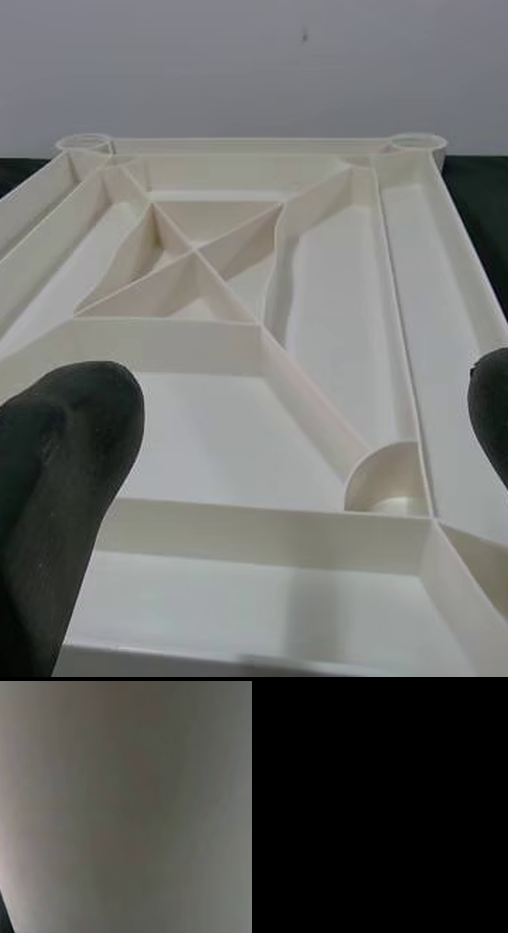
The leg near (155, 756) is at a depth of 0.047 m.
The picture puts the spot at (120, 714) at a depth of 0.044 m.
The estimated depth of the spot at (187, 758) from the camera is 0.047 m.
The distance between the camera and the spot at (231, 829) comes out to 0.055 m.
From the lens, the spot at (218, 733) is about 0.046 m away.
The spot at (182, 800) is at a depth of 0.051 m.
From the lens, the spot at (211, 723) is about 0.046 m away.
